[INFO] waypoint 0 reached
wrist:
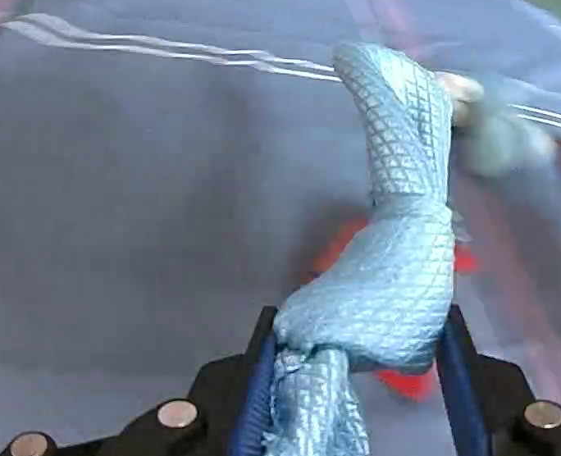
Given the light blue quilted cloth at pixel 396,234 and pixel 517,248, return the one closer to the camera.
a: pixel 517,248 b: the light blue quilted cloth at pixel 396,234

b

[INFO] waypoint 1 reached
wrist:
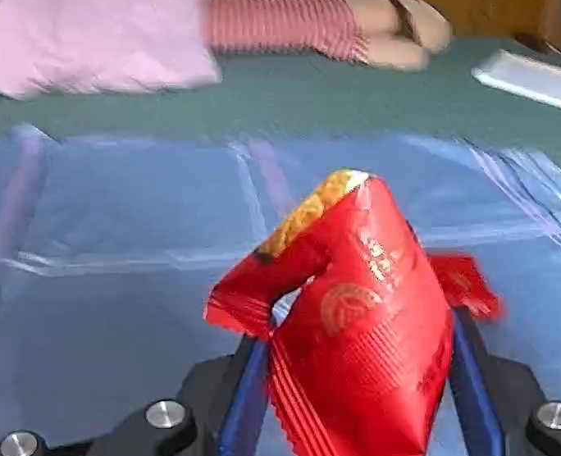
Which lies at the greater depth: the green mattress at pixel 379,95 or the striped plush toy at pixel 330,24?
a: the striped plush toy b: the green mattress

a

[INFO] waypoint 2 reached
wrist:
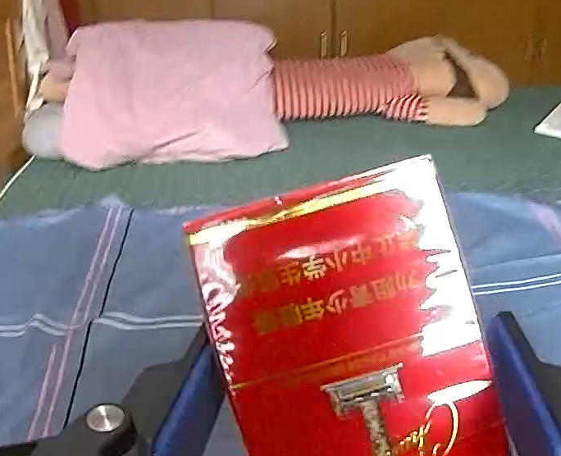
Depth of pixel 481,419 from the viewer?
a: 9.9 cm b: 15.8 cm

a

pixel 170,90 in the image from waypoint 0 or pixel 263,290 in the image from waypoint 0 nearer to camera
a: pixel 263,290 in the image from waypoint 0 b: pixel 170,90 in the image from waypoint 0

a

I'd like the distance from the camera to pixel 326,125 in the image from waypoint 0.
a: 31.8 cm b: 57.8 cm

a

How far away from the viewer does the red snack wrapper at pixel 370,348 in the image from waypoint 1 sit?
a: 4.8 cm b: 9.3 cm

b

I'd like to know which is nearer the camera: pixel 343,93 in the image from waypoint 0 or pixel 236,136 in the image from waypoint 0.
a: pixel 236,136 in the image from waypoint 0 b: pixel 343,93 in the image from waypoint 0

a

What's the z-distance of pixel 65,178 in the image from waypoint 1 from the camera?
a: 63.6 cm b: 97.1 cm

a

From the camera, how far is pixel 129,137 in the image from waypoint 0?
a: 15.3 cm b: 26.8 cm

b

